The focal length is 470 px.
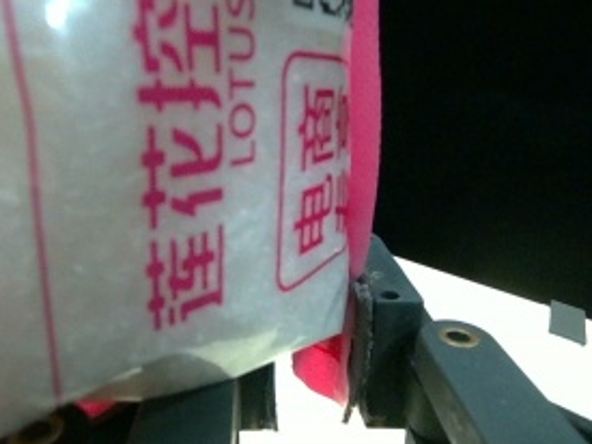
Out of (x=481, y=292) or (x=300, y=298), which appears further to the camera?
(x=481, y=292)

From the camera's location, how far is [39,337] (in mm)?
49

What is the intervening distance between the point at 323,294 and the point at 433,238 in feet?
1.292

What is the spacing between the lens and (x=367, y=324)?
0.258ft

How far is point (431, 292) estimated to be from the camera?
318 mm

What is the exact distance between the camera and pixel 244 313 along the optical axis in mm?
64

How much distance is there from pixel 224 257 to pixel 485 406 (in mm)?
38

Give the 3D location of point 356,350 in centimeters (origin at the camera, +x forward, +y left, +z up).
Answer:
(8.3, -1.0, -2.2)

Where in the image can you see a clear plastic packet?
(76,188)

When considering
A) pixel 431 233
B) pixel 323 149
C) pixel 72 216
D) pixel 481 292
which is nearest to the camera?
pixel 72 216

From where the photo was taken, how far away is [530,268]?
417 millimetres

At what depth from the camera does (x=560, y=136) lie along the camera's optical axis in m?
0.377

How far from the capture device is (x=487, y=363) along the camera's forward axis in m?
0.069

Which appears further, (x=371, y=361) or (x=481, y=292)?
(x=481, y=292)

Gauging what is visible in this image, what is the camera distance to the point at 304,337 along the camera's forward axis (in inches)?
2.95

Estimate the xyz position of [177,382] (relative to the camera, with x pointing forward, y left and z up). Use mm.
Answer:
(61, 16, -22)
